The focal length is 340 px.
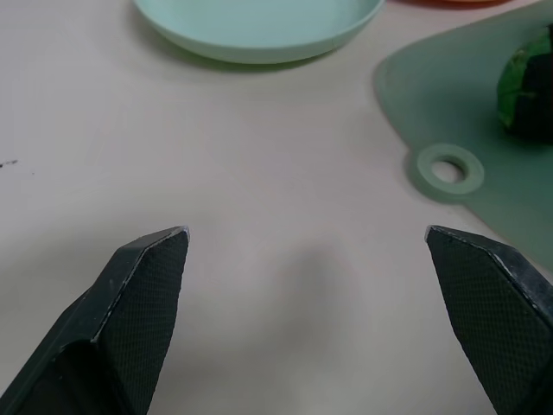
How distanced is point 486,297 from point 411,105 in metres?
0.165

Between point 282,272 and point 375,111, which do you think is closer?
point 282,272

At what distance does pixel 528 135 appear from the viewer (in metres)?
0.184

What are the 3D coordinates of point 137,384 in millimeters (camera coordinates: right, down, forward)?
(-27, 34, 66)

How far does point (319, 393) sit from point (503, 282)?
0.074 metres

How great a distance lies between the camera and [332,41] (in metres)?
0.228

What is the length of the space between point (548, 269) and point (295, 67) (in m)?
0.186

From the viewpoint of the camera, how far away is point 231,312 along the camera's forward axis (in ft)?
0.422

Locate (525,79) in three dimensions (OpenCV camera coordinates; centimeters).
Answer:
(12.5, -6.5, 16.9)

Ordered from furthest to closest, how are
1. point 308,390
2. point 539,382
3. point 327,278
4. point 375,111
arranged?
point 375,111 → point 327,278 → point 308,390 → point 539,382

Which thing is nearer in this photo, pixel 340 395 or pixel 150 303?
pixel 150 303

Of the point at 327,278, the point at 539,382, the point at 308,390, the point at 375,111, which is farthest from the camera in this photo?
the point at 375,111

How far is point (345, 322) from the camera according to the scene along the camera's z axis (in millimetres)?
131

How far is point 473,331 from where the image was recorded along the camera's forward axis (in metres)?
0.078

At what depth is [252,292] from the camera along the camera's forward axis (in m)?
0.138

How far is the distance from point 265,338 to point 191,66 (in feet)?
0.628

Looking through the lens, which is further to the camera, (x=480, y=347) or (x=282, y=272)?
(x=282, y=272)

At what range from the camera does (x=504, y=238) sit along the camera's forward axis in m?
0.158

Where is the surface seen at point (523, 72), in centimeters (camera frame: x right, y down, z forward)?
(12.5, -6.9, 17.0)

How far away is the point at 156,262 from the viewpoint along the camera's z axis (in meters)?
0.078

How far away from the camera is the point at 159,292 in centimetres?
7.8

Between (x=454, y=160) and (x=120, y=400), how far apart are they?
0.185 meters

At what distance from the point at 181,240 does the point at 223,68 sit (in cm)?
17.5
